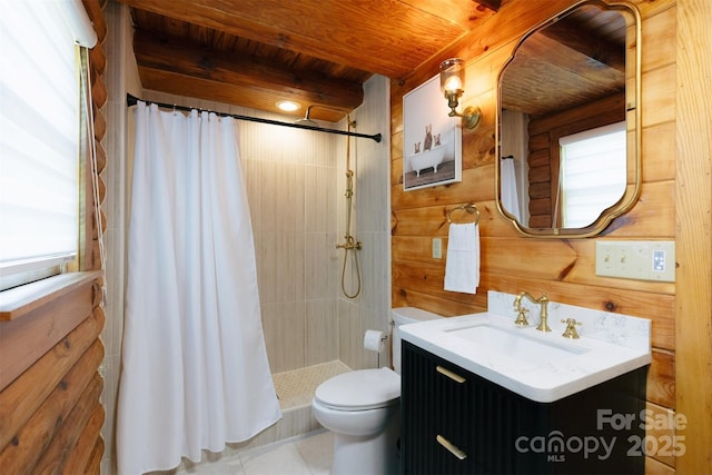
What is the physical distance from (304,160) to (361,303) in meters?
1.30

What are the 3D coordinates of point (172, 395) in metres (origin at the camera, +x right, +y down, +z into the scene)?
(-0.95, 0.82, 1.75)

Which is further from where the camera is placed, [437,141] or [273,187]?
[273,187]

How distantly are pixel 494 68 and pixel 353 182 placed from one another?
1.43 m

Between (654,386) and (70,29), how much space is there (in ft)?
7.16

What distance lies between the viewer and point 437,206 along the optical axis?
1.86m

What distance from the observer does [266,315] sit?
2770mm

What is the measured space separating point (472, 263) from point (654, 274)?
2.14 feet

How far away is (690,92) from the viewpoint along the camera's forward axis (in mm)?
963

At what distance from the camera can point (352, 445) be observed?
5.53 feet

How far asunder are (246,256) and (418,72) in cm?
149

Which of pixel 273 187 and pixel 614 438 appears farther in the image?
pixel 273 187

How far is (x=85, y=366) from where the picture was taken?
1.22 meters

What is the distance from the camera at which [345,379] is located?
1.85m

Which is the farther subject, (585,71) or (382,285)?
(382,285)

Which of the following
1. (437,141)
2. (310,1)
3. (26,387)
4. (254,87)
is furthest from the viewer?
(254,87)

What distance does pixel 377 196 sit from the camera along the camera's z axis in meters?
2.39

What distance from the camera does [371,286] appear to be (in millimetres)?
2484

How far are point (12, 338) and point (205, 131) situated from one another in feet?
4.76

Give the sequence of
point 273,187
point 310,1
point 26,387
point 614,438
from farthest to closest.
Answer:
point 273,187
point 310,1
point 614,438
point 26,387

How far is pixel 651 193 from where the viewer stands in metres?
1.05

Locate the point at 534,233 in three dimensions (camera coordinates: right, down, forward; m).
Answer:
(0.72, -0.02, 1.37)

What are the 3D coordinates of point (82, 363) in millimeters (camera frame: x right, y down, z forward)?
(-978, 450, 1206)
